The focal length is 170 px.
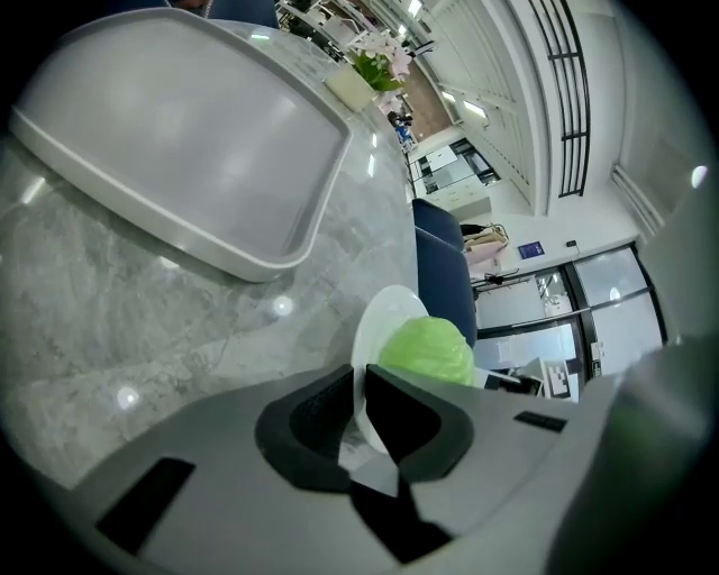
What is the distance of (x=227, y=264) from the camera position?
0.273 ft

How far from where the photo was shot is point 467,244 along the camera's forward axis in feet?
8.804

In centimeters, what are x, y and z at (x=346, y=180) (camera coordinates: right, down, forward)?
(-1.8, -15.3, 22.3)

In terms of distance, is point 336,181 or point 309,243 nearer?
point 309,243

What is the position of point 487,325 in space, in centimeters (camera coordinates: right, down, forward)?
(236.2, 73.7, 264.7)

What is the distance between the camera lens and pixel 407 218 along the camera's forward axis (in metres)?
0.390

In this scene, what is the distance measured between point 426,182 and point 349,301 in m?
5.463

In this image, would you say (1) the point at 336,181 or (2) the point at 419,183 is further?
(2) the point at 419,183

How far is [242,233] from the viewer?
0.311 feet

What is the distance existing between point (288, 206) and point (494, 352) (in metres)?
3.635

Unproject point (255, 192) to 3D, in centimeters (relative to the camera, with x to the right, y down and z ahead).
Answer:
(-7.7, -6.9, 10.6)

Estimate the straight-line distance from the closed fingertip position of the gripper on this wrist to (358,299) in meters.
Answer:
0.089

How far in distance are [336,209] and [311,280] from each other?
0.099 meters

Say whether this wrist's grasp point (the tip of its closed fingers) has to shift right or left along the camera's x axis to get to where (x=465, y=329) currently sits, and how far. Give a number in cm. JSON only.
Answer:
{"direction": "right", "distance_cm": 22.0}

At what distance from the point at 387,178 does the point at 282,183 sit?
313mm

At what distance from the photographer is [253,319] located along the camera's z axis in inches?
4.06

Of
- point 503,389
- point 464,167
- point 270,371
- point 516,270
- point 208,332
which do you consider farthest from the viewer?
point 464,167

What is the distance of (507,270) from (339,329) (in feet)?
11.840

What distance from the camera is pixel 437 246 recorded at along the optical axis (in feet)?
1.433

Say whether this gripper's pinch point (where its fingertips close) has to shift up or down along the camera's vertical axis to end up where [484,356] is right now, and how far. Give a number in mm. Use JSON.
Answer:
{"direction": "down", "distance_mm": 1247}

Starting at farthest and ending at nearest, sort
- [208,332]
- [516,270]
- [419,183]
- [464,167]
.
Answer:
[419,183] → [464,167] → [516,270] → [208,332]

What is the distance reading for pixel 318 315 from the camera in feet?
0.476

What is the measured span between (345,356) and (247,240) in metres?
0.130

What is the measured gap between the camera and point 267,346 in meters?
0.106

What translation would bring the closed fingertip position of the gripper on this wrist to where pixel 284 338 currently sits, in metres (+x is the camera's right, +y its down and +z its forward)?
(-0.063, -0.014, 0.007)

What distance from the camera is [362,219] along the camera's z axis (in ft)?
0.760

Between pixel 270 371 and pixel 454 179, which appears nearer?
pixel 270 371
